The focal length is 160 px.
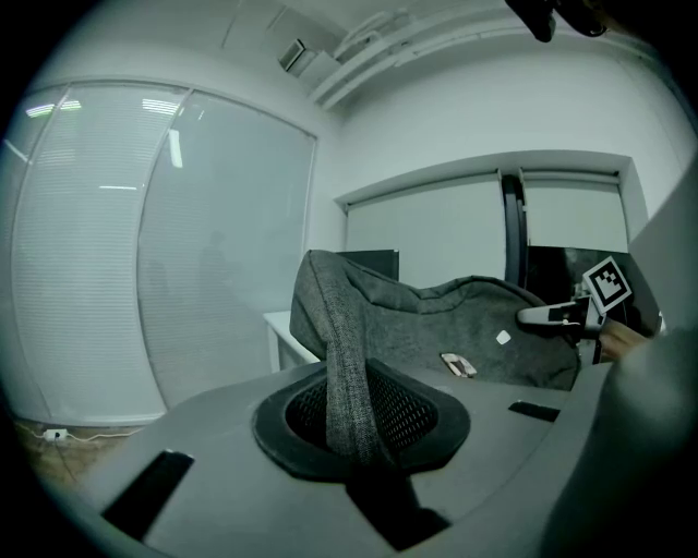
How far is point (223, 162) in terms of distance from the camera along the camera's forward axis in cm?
76.1

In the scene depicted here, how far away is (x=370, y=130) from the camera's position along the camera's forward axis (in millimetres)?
1136

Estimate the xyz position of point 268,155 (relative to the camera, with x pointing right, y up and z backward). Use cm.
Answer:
(-60.1, 90.1, -96.4)

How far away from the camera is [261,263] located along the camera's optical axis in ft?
3.482

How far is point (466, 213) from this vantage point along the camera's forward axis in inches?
32.87

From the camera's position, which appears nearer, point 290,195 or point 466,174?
point 466,174

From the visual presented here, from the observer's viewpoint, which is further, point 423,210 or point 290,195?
point 290,195

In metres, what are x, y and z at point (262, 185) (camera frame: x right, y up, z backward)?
(-0.621, 0.648, -0.982)

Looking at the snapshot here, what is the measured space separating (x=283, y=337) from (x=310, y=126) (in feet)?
5.514

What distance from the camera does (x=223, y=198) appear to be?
32.09 inches

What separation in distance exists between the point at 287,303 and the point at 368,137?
154.5cm

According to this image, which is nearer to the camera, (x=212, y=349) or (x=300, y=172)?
(x=212, y=349)

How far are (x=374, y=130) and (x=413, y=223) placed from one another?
0.913 meters

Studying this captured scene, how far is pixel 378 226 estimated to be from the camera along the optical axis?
1.263 metres

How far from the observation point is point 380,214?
1253 mm

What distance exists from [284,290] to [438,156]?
1396 millimetres

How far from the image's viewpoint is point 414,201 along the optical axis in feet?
3.476
